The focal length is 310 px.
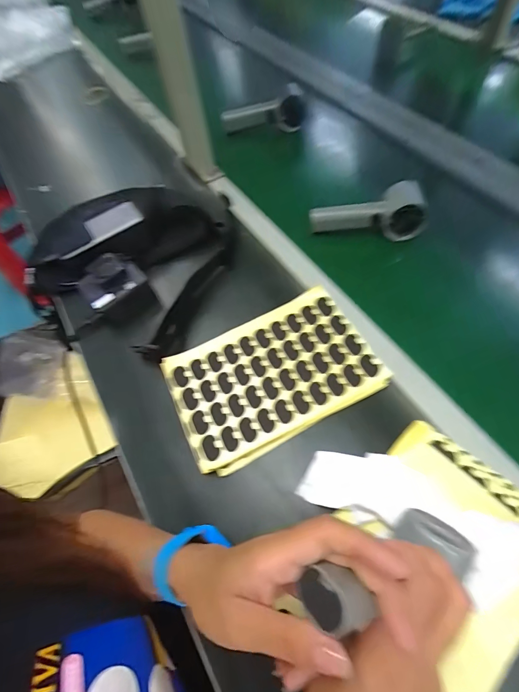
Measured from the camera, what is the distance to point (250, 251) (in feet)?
1.519

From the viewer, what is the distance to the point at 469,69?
0.845 metres

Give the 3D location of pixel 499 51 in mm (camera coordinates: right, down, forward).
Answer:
(546, -655, 759)

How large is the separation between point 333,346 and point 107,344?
1.038ft

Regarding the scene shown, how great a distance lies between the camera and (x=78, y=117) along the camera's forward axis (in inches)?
35.31

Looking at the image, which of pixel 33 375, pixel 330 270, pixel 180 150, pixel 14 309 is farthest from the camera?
pixel 14 309

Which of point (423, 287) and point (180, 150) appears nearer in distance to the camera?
point (423, 287)

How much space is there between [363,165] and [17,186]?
3.741 ft

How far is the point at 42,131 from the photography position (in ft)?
3.282

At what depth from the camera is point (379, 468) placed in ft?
0.944

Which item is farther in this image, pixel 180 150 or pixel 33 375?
pixel 180 150

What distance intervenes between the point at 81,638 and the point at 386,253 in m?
0.577

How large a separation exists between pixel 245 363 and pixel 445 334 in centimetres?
49.2

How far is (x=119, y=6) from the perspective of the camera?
1.096 m

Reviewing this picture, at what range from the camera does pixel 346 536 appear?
145 mm

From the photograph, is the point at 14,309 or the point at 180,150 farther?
the point at 14,309

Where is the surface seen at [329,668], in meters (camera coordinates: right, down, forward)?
(0.033, 0.152, 0.128)

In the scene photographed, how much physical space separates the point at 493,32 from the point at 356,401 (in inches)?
37.87

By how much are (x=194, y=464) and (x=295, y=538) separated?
0.662ft

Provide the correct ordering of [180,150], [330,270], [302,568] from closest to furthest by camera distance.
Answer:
[302,568], [330,270], [180,150]

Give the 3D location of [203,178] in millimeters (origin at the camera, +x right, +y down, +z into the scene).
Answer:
(-95, -288, 594)

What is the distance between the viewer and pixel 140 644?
0.645 feet

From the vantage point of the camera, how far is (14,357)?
66.8 cm
